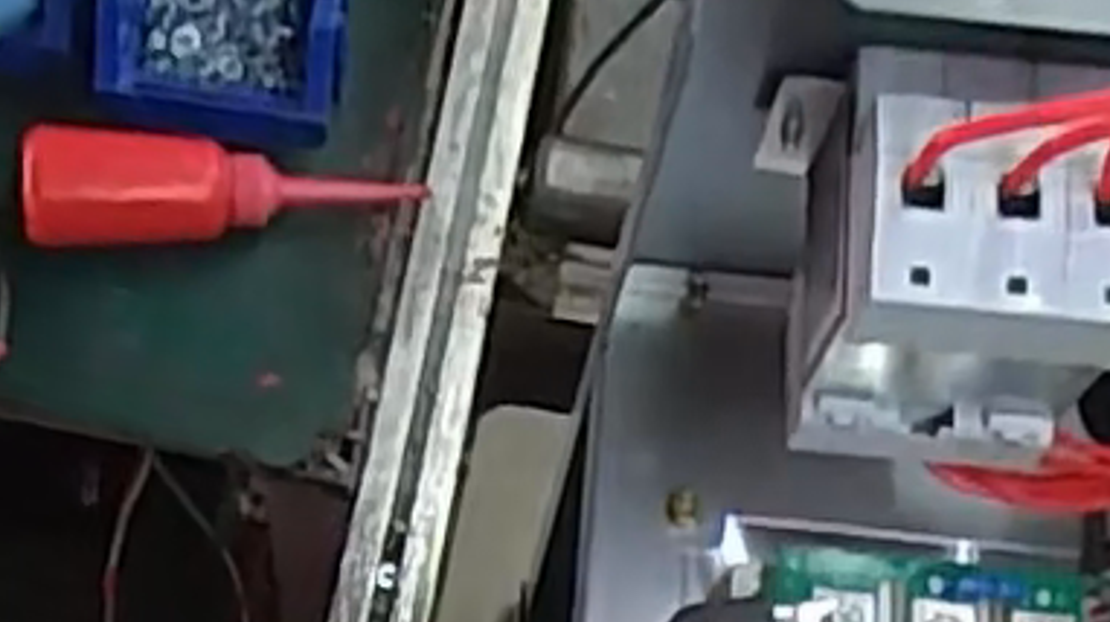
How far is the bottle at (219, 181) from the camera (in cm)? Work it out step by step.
Opposite edges: (17, 189), (425, 189)
Actual size ≈ 17.4 cm
Apparent size = 425 − 17 = 408 px
Focal length ≈ 1720 px
Distance from the camera = focal length × actual size ÷ apparent size = 1720 × 17.4 ÷ 408 = 73.4 cm
